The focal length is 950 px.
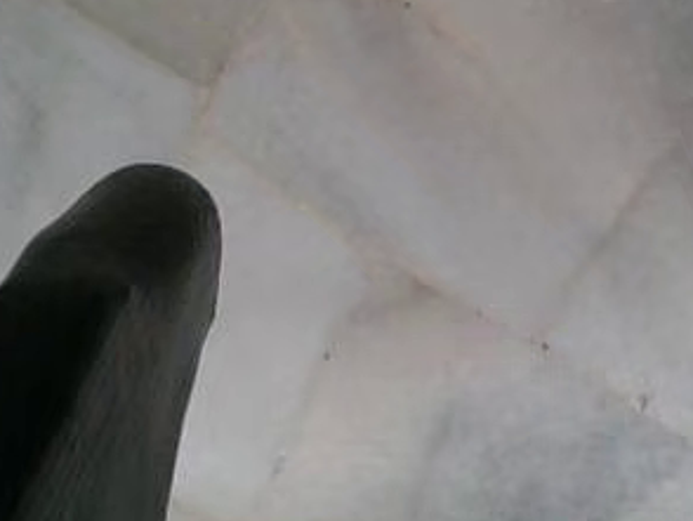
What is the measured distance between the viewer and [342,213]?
62.5 cm

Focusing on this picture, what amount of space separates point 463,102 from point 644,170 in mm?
121

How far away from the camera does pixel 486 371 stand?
634 mm

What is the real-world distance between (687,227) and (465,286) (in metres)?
0.147

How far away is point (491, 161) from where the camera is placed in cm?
59.4

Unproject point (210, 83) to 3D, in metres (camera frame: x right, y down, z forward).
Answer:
(-0.086, -0.114, 0.619)

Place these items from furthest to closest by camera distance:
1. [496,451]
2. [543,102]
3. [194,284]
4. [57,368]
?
[496,451] → [543,102] → [194,284] → [57,368]

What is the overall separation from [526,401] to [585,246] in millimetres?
115

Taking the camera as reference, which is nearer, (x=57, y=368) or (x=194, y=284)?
(x=57, y=368)

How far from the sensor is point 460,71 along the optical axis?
1.908 feet

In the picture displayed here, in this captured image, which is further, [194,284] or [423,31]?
[423,31]

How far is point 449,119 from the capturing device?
1.941 ft

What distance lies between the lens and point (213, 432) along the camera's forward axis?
2.267 feet

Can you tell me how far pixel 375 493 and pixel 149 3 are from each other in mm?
364

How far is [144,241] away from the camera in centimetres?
8.4

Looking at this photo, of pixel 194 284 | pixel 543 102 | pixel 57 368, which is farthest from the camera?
pixel 543 102

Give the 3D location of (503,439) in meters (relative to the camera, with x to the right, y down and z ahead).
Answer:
(0.108, 0.121, 0.646)

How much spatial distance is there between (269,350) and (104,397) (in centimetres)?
59.6

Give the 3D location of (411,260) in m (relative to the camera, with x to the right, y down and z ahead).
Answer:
(0.044, 0.000, 0.624)

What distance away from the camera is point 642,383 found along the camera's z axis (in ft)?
2.012

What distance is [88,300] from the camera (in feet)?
0.240

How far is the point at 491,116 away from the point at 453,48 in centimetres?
4.9

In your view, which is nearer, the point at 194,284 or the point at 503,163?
the point at 194,284
